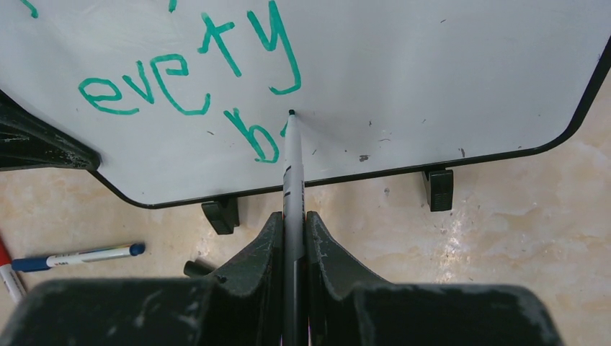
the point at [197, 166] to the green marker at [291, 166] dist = 9 cm.
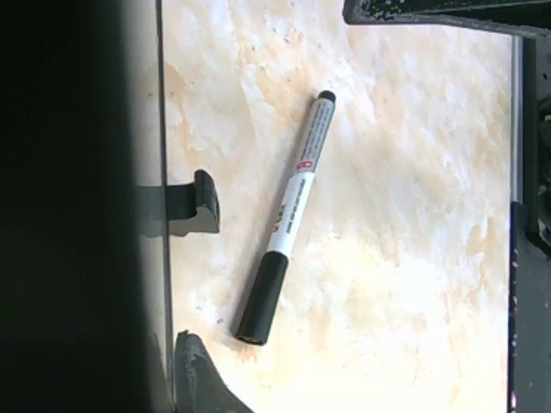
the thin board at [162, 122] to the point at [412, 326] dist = 18 cm.
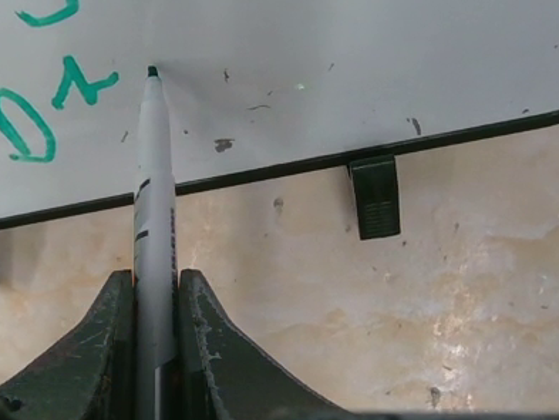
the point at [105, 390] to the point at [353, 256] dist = 16 cm.
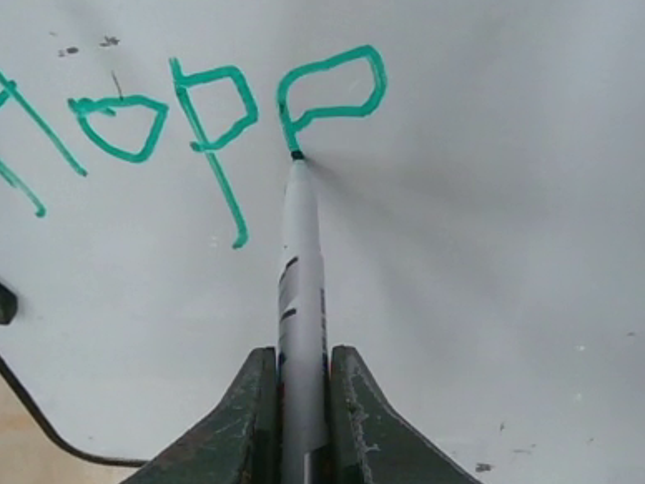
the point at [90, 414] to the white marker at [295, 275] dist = 17 cm.
